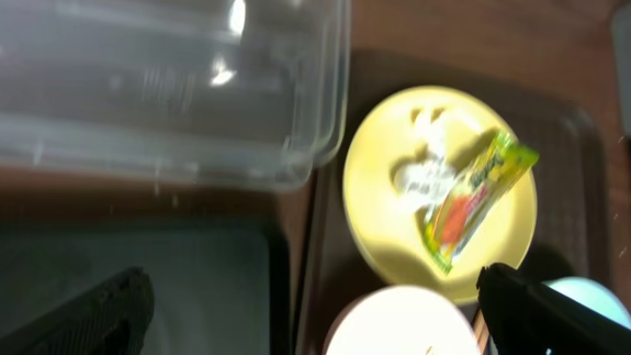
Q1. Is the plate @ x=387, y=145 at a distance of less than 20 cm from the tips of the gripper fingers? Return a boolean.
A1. False

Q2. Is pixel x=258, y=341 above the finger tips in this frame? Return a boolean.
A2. False

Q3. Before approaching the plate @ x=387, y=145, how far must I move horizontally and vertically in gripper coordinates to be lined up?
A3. 6.7 cm right and 5.9 cm down

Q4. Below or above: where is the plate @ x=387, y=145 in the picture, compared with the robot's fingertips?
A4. Above

